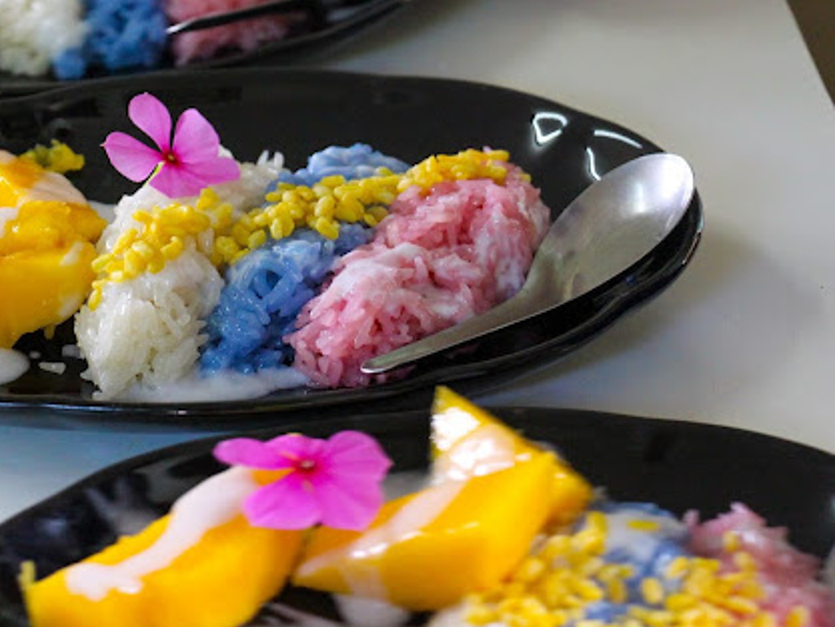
camera depth of the sticky rice mound at column 421, row 273:
598 millimeters
the spot at column 13, row 321 camera range:
609 millimeters
sensor-to-black oval plate at column 245, row 135 distance:
675 millimeters
